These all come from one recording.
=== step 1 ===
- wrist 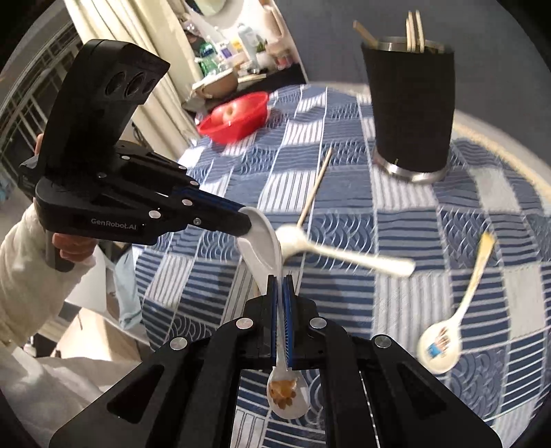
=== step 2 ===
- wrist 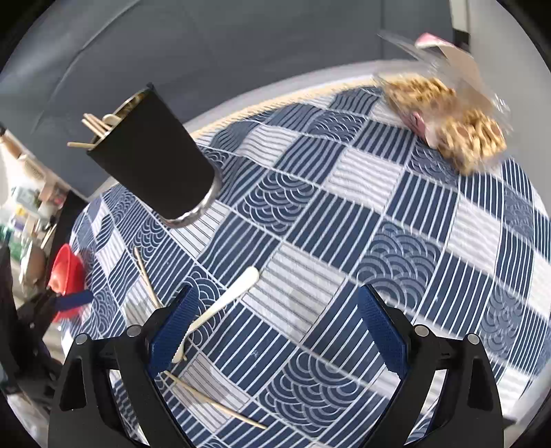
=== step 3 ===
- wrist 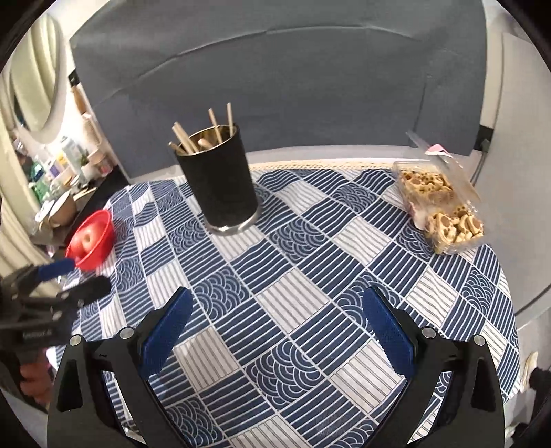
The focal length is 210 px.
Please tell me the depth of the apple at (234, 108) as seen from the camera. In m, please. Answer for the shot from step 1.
Approximately 0.380 m
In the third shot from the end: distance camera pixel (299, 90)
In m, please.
Approximately 0.500 m
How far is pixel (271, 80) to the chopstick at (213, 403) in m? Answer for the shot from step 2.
Approximately 0.515 m
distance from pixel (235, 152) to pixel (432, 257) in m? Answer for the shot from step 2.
Approximately 0.285 m
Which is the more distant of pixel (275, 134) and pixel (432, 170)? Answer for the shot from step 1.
Pixel (275, 134)
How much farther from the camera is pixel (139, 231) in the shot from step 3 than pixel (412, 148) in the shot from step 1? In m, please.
0.230 m
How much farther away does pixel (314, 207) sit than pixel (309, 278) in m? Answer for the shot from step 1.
Approximately 0.049 m
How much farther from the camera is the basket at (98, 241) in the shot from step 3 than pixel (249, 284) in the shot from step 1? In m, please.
0.125 m
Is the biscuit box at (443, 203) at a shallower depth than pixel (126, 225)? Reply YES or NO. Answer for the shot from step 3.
YES
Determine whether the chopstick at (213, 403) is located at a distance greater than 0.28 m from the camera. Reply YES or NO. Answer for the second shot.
NO
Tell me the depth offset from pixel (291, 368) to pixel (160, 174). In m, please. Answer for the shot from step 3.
Approximately 0.388 m
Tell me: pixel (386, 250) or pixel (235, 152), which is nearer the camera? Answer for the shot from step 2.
Pixel (386, 250)
